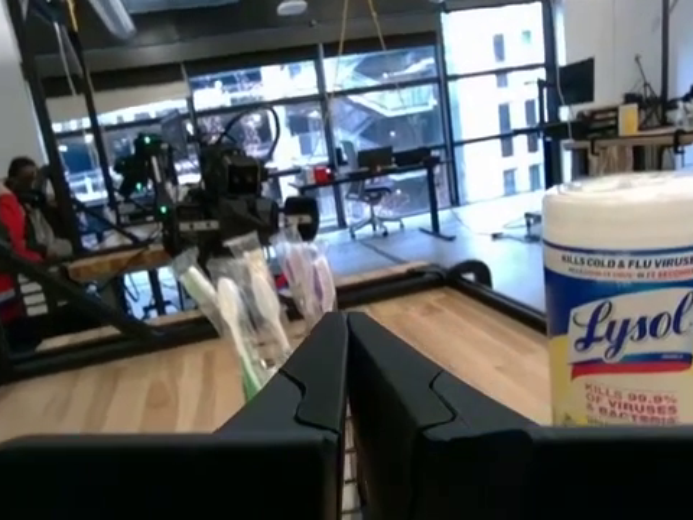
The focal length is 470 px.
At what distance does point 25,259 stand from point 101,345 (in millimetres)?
175

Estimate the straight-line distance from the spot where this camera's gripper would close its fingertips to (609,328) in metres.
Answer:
0.247

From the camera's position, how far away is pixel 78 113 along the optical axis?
3460 mm

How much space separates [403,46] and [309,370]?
5085mm

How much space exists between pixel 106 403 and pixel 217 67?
4.283 metres

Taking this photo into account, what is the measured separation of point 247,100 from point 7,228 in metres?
3.091

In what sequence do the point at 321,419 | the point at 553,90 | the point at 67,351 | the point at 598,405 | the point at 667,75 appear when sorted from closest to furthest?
the point at 321,419 → the point at 598,405 → the point at 67,351 → the point at 667,75 → the point at 553,90

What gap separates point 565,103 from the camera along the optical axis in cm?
377.5

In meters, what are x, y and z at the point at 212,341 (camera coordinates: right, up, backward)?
(-0.206, -0.125, -0.715)

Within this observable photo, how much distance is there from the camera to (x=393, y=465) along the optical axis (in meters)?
0.072

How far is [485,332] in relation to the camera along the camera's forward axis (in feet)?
2.052

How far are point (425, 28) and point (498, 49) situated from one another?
80.8 cm

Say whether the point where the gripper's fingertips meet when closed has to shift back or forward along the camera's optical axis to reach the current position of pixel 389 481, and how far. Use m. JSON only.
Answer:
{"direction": "back", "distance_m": 0.036}

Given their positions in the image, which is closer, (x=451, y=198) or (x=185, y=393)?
(x=185, y=393)

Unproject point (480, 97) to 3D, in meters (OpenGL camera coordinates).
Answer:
(1.350, 1.659, -4.922)

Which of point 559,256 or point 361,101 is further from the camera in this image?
point 361,101

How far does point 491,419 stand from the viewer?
0.062m

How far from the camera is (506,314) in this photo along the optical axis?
0.669 meters

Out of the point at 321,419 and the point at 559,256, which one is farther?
the point at 559,256

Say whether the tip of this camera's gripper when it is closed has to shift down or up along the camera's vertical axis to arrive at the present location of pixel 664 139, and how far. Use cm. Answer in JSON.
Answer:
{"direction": "up", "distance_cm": 71.4}

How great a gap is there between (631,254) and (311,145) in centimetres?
450.1

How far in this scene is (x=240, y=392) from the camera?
554mm

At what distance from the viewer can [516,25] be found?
4868 millimetres

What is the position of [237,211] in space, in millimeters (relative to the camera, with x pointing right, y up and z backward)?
(-132, 59, -563)

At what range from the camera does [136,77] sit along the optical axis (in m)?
4.085

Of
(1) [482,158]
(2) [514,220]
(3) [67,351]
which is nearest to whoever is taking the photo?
(3) [67,351]

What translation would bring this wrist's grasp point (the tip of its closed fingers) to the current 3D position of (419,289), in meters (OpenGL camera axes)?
(0.119, -0.032, -0.700)
